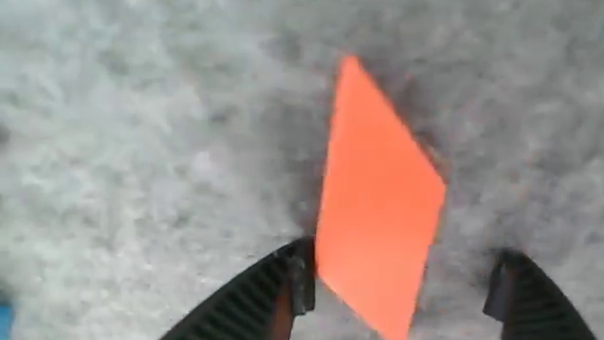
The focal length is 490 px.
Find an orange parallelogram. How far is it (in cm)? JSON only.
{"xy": [378, 198], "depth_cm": 11.0}
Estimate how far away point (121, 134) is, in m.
0.11
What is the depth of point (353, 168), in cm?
10.8
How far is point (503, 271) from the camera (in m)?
0.11
